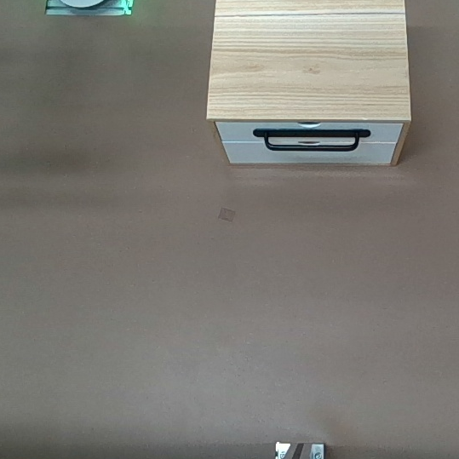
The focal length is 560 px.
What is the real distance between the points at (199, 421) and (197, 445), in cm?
3.9
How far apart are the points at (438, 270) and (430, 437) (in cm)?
30.0
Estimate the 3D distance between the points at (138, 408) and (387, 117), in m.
0.676
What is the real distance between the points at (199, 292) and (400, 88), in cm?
53.1
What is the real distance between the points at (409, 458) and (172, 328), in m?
0.483
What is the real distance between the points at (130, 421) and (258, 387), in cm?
23.2
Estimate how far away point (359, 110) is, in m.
0.943
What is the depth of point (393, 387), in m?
1.004
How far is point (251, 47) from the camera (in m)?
0.984
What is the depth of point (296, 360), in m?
1.020
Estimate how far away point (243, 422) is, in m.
0.983
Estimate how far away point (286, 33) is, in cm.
99.2
